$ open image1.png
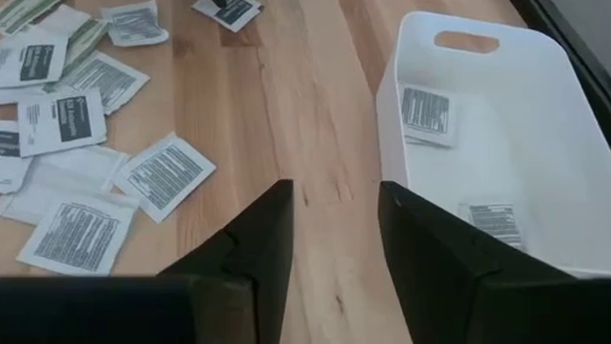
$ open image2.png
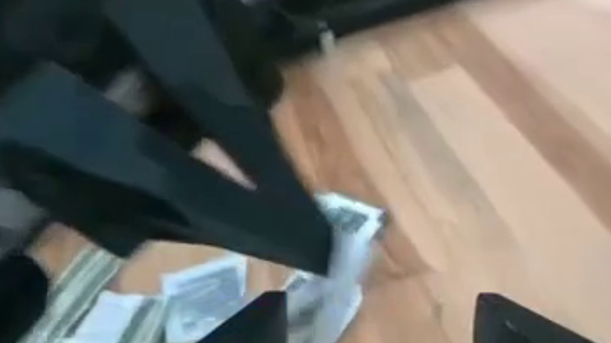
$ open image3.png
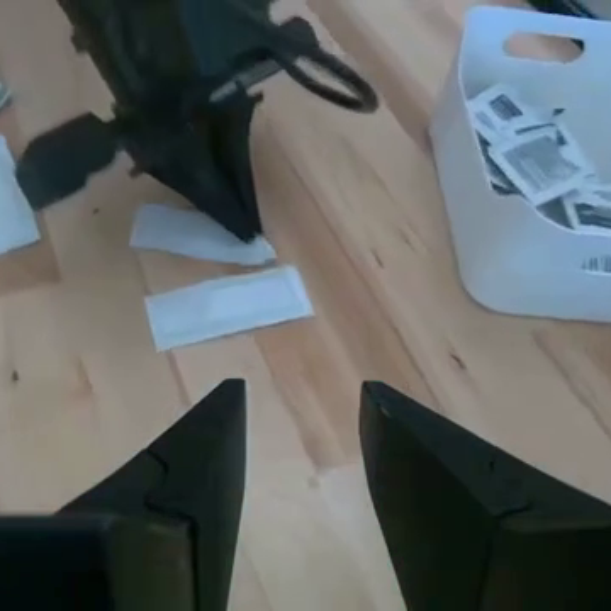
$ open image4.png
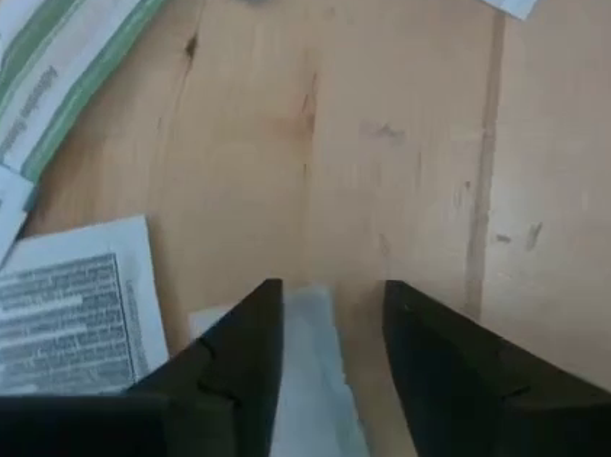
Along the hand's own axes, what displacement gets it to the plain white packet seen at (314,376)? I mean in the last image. Left by 6 mm, down by 18 mm and back by 6 mm
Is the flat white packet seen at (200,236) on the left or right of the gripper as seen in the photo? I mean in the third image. Left
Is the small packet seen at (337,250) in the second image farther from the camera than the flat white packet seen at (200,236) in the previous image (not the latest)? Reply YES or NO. NO
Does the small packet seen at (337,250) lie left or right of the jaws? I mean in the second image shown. Left
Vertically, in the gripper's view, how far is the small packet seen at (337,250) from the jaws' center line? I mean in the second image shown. Up by 3 mm
